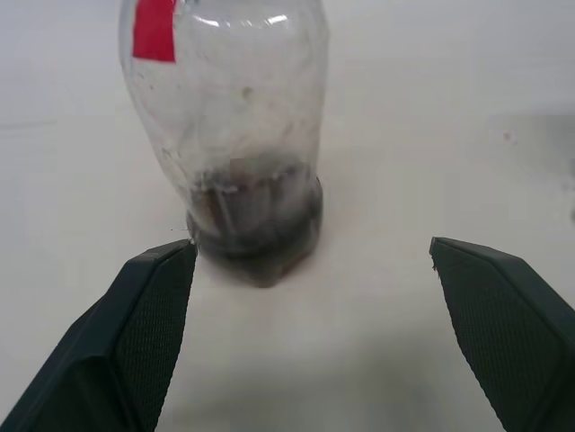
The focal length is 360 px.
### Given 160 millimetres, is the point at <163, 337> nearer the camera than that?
yes

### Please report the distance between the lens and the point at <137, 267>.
75 millimetres

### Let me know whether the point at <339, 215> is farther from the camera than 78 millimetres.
yes

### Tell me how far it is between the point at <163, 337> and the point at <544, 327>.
72 millimetres

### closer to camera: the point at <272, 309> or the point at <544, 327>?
the point at <544, 327>

